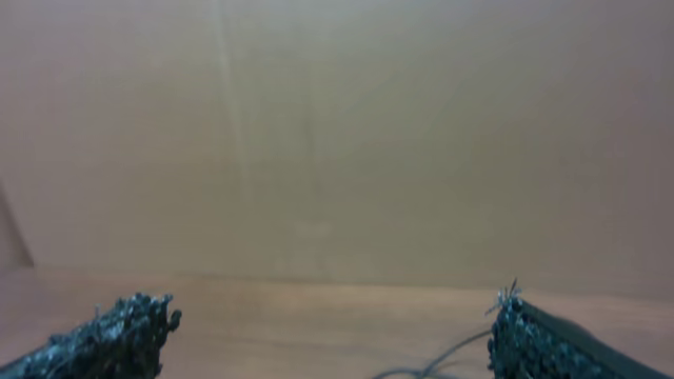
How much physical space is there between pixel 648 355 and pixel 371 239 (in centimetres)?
39.9

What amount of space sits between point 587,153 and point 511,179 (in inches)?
4.09

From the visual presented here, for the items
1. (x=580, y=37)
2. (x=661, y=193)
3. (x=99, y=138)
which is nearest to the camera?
(x=580, y=37)

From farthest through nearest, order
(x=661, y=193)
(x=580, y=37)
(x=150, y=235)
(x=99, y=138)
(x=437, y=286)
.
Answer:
(x=150, y=235)
(x=99, y=138)
(x=437, y=286)
(x=661, y=193)
(x=580, y=37)

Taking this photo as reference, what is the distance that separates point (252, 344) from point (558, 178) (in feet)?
1.751

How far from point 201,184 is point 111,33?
1.041 feet

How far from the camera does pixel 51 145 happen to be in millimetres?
751

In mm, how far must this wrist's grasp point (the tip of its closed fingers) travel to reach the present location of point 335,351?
457

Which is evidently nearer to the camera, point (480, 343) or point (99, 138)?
point (480, 343)

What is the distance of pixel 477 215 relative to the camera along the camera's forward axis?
0.556 meters

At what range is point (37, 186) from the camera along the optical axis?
0.810 metres

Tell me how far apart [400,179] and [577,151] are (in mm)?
256

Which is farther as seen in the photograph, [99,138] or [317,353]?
[99,138]

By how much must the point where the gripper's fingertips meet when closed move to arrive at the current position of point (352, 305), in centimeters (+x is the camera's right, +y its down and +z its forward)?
(3.2, 17.0, 50.0)

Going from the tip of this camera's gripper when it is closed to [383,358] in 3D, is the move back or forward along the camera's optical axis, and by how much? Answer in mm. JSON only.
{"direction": "forward", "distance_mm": 382}

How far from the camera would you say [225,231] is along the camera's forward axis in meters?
0.702

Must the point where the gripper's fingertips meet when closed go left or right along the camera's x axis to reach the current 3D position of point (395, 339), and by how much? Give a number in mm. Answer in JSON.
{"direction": "right", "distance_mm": 92}

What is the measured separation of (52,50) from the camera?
0.664m

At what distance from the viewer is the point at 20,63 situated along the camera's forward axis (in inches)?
27.44

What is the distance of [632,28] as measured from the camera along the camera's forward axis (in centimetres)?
42.1

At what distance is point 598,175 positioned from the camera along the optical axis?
48.9 centimetres

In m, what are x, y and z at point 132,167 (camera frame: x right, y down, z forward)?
(-0.422, -0.042, 0.711)

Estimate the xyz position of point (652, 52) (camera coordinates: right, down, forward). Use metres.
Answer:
(0.398, -0.170, 0.425)

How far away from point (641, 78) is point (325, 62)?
0.425 meters

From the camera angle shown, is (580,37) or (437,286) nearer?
(580,37)

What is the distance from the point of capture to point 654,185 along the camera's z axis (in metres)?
0.475

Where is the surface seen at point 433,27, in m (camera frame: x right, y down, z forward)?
(0.141, -0.227, 0.481)
